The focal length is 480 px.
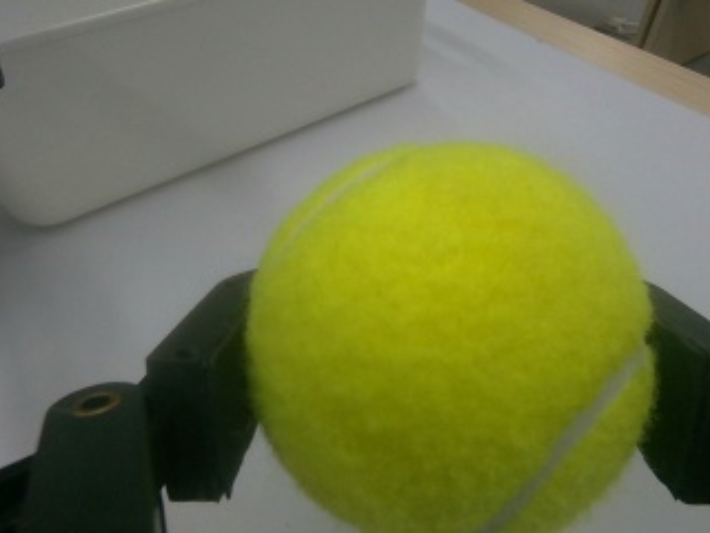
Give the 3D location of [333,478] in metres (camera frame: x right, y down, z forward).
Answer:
(-0.003, 0.030, 0.069)

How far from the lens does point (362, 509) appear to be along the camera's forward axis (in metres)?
0.067

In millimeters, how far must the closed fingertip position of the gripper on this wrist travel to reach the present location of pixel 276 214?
168

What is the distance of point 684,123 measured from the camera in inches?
12.13

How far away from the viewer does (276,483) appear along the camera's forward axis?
0.567ft

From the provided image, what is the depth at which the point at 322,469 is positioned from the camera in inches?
2.76

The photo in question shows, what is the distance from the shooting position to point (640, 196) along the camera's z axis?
0.858 feet

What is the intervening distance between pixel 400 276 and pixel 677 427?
49 millimetres

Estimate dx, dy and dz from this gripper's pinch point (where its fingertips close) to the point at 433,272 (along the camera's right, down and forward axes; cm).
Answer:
(-0.5, -0.8, -4.5)

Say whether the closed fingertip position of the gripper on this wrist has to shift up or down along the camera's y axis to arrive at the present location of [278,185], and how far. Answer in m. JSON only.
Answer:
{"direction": "up", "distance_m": 0.055}

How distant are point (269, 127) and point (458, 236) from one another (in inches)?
9.99

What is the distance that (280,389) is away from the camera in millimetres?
74

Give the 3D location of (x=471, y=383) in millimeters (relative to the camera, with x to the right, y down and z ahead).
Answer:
(16, 16, 64)

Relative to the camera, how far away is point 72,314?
0.227m

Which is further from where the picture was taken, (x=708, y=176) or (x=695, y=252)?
(x=708, y=176)

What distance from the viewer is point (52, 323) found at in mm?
225

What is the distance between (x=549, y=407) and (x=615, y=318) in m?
0.017

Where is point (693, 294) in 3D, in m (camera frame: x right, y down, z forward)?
(0.159, 0.013, 0.215)

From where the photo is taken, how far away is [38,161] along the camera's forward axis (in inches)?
9.26

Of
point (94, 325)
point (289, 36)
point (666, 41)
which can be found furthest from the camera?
point (666, 41)

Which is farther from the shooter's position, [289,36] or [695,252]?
[289,36]

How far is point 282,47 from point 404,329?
0.244m

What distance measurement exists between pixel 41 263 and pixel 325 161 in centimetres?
15.8

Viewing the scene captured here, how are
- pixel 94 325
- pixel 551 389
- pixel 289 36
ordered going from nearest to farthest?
pixel 551 389 → pixel 94 325 → pixel 289 36

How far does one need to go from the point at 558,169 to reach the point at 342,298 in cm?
25.2

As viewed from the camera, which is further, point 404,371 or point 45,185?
point 45,185

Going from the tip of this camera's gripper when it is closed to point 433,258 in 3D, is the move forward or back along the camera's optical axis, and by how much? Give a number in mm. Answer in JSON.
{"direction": "back", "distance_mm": 45}
